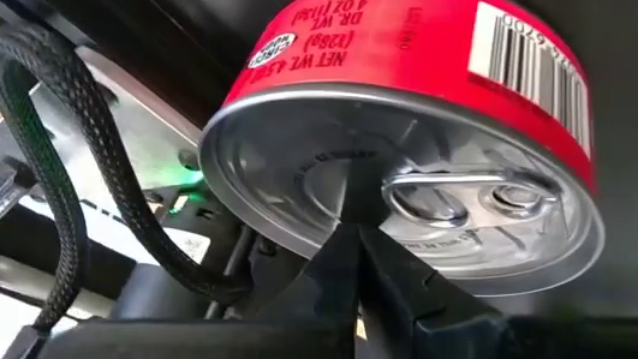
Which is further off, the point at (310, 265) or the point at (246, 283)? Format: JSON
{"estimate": "point at (246, 283)"}
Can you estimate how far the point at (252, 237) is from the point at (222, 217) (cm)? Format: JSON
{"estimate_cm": 1.3}
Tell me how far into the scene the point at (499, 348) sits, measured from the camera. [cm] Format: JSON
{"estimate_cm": 3.7}
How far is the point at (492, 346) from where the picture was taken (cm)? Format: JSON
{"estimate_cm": 3.9}
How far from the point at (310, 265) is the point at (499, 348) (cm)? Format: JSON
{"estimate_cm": 4.4}
